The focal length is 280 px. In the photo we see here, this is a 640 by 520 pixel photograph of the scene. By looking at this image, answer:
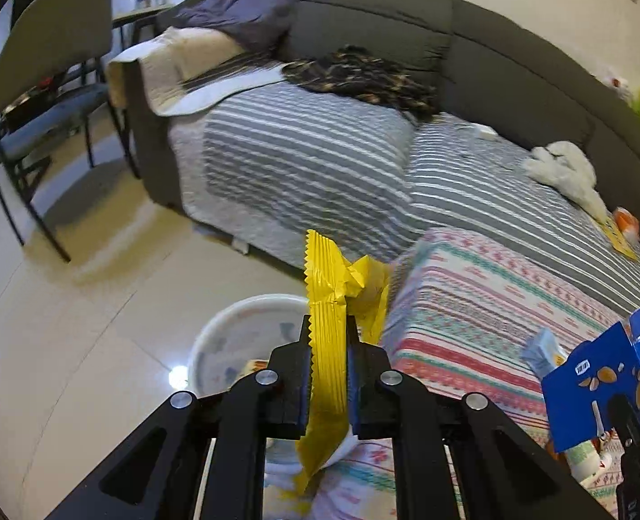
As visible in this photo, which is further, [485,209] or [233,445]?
[485,209]

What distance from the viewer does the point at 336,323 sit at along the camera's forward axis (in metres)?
0.096

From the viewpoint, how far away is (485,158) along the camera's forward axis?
19.20 inches

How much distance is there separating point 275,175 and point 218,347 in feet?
1.080

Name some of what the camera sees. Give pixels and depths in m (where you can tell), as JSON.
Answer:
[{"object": "blue carton", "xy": [600, 381]}, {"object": "striped sofa", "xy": [309, 162], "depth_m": 0.449}, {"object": "tiled floor", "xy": [62, 323]}, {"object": "patterned cloth", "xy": [479, 305], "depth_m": 0.307}, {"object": "white bin", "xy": [241, 336], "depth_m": 0.313}, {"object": "crumpled yellow wrapper", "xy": [331, 305], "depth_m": 0.097}]

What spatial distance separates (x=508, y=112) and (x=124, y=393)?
125.5 cm

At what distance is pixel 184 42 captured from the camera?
1.464ft

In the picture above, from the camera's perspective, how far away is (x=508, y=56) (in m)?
0.535

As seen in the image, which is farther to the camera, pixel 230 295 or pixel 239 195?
pixel 230 295

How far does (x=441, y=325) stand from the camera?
0.943 ft

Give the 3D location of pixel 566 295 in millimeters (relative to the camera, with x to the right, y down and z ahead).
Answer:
(417, 62, 328)

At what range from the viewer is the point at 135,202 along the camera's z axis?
0.799 m

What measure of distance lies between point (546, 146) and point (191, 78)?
40.81 inches

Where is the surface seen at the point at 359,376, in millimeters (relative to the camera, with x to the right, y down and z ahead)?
(12, 36, 79)

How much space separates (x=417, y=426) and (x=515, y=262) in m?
0.410

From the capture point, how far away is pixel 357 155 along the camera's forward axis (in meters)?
0.425

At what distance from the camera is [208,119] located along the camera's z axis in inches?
18.74

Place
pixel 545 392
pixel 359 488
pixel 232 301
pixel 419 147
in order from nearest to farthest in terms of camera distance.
pixel 359 488, pixel 545 392, pixel 419 147, pixel 232 301
